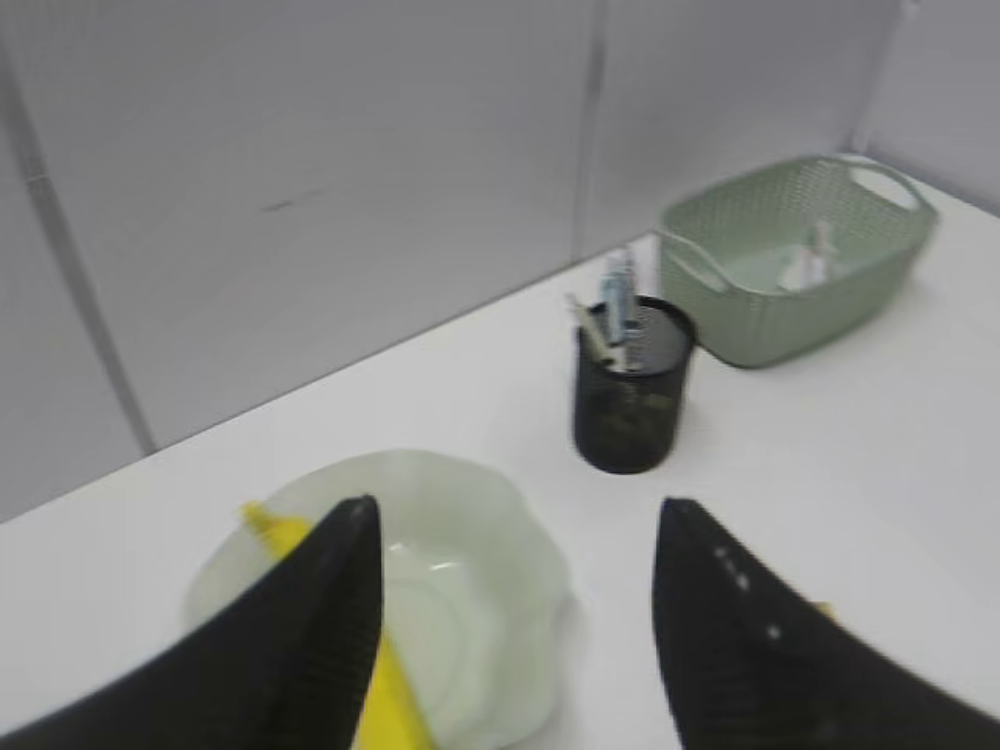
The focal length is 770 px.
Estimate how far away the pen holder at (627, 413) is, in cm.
49.9
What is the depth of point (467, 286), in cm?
67.1
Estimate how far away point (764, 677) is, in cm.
7.5
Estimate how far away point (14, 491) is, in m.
0.535
